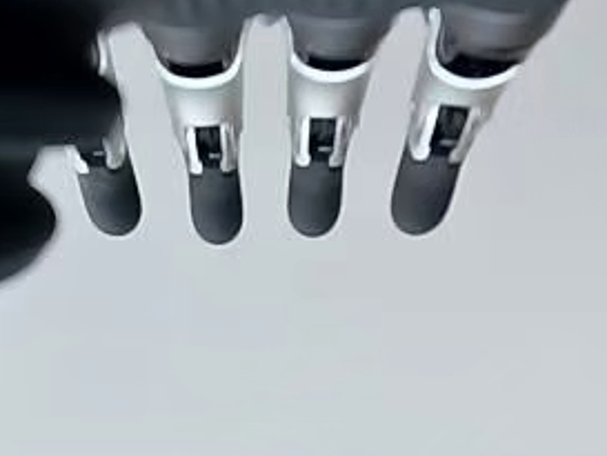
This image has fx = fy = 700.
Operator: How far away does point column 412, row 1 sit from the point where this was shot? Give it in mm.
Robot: Its depth is about 95mm.
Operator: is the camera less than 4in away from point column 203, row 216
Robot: no
